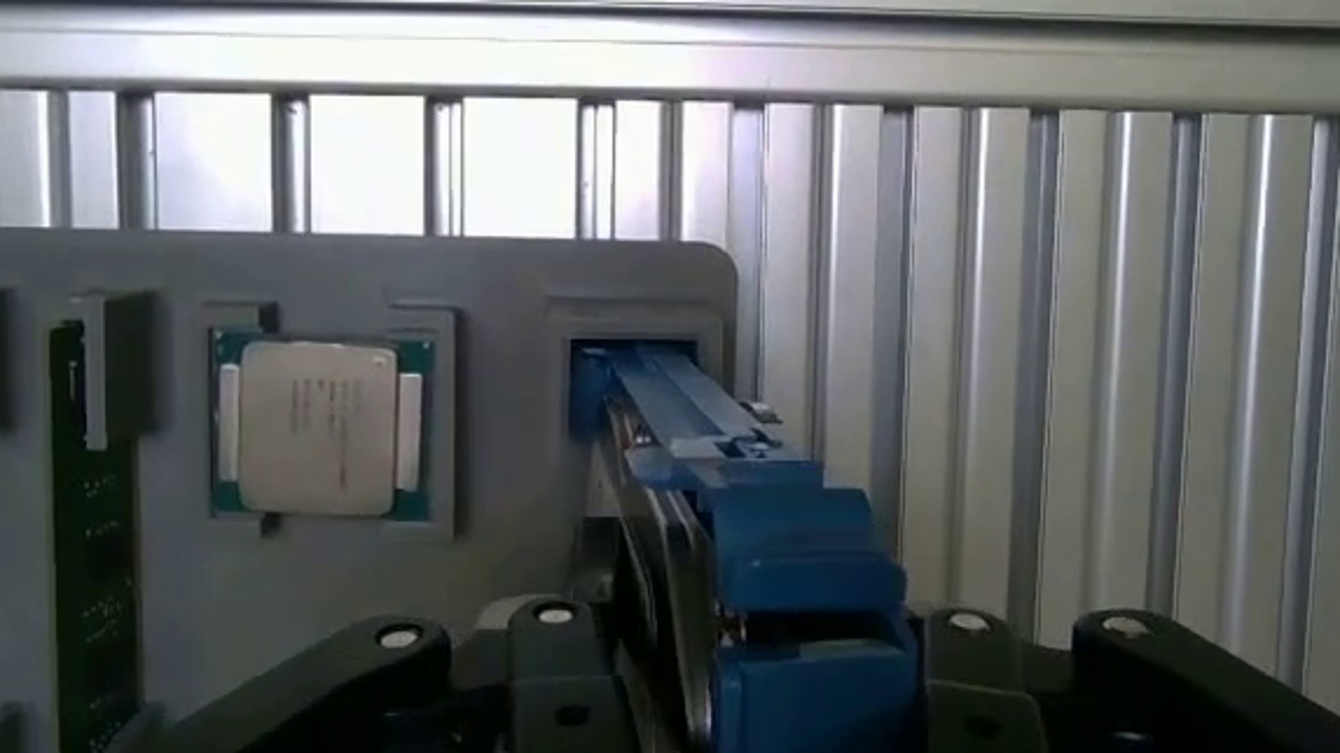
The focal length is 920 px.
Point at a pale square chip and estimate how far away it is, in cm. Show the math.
Location: (314, 398)
Edge pixels: (313, 512), (319, 344)
Apparent size = sqrt((319 - 313)^2 + (512 - 344)^2) = 168 px
True size: about 4.2 cm
Depth = focal length * true size / apparent size = 920 * 4.2 / 168 = 23.0 cm
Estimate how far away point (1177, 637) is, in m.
0.100
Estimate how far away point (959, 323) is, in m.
0.249
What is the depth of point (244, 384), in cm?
21.9
